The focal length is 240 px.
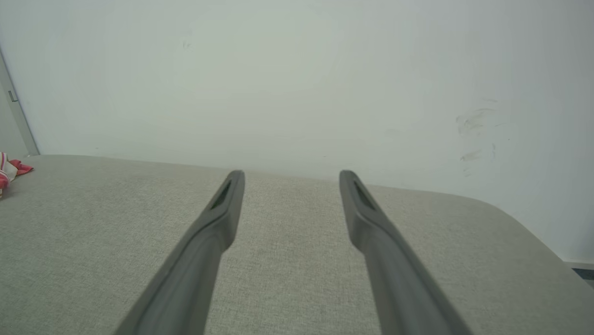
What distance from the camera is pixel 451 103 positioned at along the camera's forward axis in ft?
1.94

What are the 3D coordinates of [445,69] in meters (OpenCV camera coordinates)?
(0.352, -0.231, 0.564)

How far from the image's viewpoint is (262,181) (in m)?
0.47

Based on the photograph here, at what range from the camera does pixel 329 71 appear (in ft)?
1.94

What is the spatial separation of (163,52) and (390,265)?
0.74 m

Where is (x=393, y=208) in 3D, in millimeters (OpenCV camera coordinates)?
(163, 70, 410)

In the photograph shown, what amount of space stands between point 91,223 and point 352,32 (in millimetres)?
617

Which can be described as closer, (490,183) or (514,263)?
(514,263)

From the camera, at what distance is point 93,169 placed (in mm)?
471

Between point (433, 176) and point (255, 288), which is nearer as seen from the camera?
point (255, 288)

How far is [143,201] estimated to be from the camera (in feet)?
1.21

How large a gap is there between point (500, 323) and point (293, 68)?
22.93 inches

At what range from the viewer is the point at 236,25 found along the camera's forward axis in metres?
0.57

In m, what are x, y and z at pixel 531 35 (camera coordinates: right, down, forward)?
(0.526, -0.296, 0.516)

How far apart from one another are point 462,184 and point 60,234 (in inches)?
33.75

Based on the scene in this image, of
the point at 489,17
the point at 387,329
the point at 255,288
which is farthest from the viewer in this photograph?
the point at 489,17

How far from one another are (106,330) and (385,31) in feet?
2.24

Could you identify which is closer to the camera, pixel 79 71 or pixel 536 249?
pixel 536 249

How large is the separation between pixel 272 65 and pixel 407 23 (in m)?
0.33

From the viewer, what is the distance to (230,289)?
0.24m

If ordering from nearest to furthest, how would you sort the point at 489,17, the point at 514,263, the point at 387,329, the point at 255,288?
1. the point at 387,329
2. the point at 255,288
3. the point at 514,263
4. the point at 489,17

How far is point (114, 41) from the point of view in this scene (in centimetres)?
61.3

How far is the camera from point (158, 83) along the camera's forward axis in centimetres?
64.6
